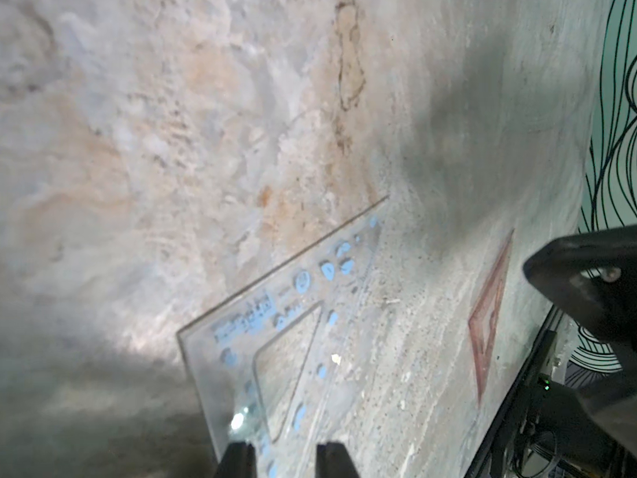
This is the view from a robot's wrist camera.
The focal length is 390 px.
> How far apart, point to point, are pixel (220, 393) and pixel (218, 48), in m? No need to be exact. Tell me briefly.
Around 0.07 meters.
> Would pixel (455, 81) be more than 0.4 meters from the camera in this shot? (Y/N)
N
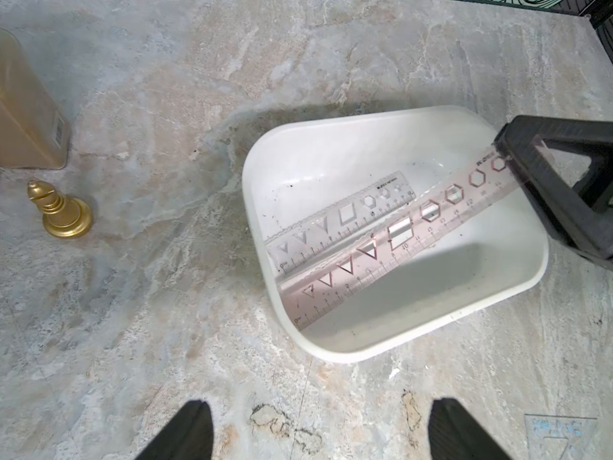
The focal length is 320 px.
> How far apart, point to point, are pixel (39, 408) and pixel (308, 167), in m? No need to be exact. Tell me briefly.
Around 0.25 meters.
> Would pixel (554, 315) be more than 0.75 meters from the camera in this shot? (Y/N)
N
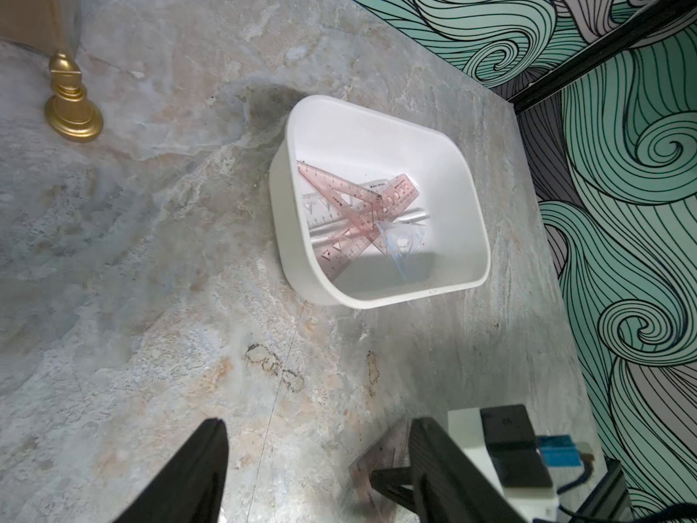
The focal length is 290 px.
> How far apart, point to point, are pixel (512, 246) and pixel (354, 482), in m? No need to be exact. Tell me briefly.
Around 0.46 meters.
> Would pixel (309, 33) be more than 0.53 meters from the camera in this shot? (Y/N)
N
